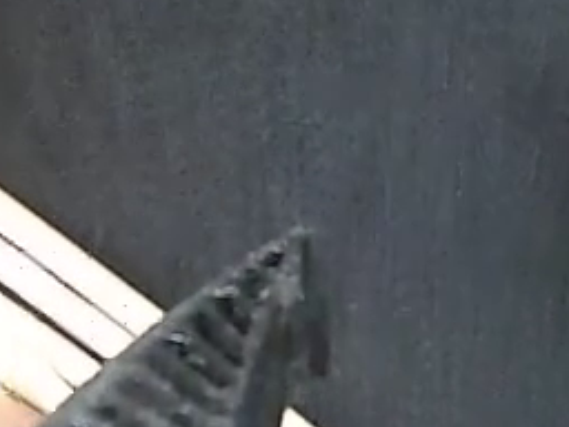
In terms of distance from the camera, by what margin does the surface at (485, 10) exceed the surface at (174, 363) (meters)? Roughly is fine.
0.08 meters
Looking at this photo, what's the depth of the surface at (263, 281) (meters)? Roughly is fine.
0.12 meters
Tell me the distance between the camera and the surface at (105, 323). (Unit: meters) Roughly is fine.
0.19 meters
